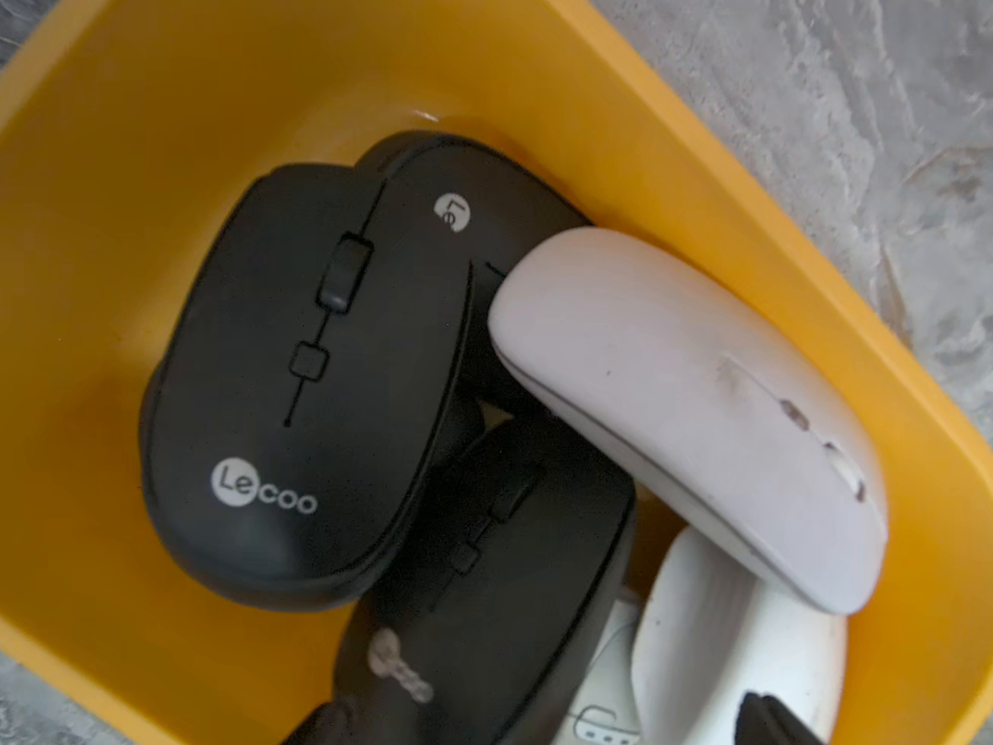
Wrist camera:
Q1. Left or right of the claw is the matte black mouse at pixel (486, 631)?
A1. left

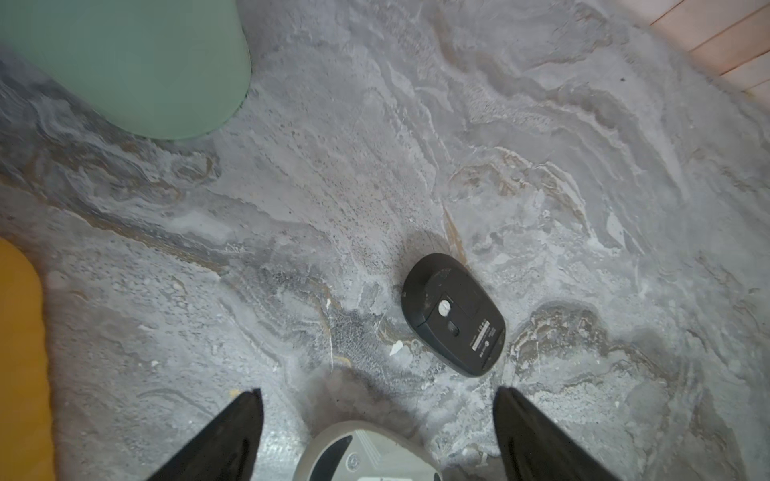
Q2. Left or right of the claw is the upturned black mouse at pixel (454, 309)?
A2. right

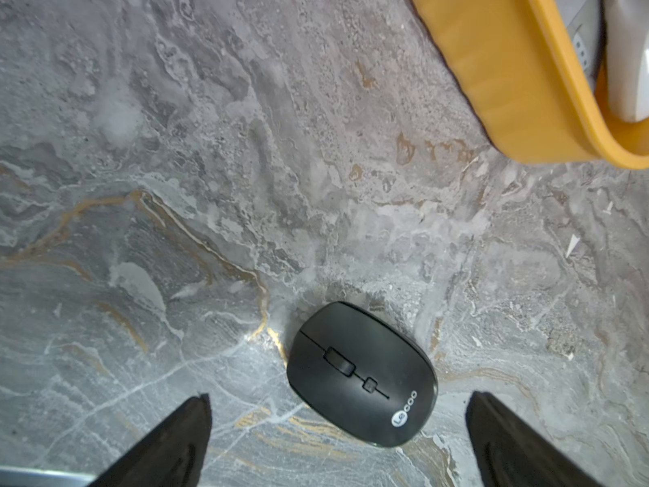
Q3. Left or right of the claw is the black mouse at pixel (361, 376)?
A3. right

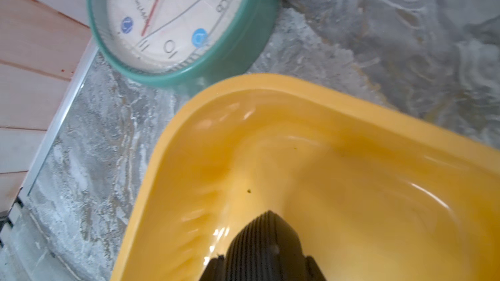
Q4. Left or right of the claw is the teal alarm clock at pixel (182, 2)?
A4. left

